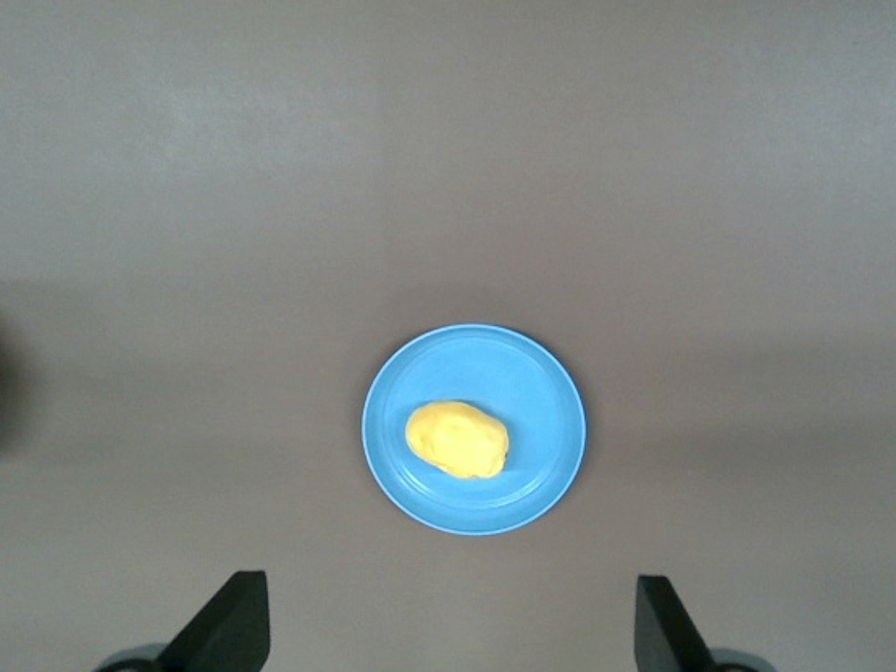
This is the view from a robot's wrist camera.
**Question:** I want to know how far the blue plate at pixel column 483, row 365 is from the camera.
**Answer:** around 21.8 in

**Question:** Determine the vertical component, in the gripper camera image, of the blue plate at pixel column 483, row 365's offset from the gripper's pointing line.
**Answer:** up 0.4 in

